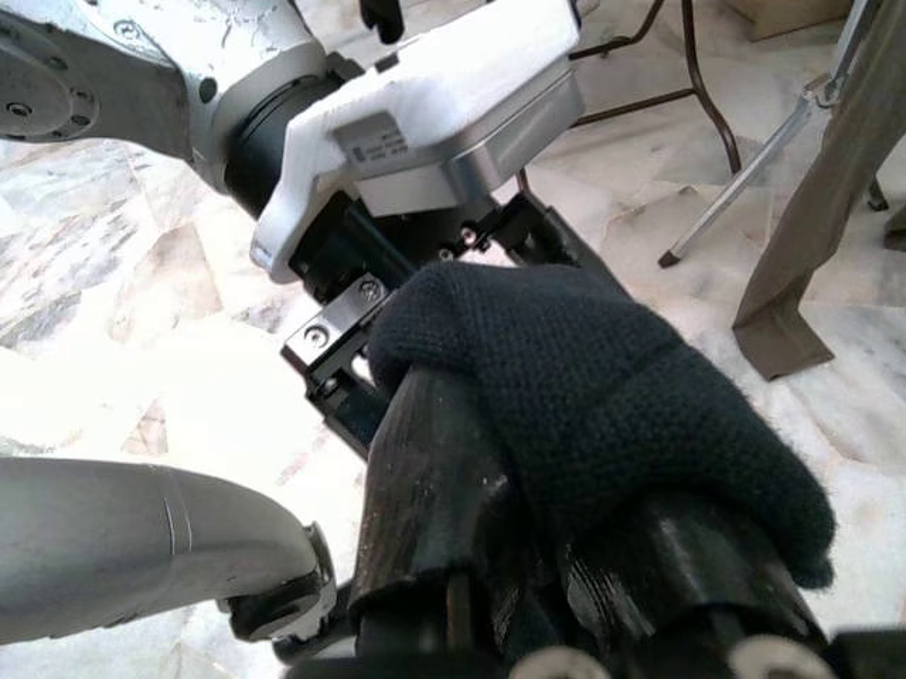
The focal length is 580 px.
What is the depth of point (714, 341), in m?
0.985
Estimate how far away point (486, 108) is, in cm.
9.6
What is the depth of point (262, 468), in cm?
99.9
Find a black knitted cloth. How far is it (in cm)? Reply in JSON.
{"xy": [609, 409], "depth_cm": 5.6}
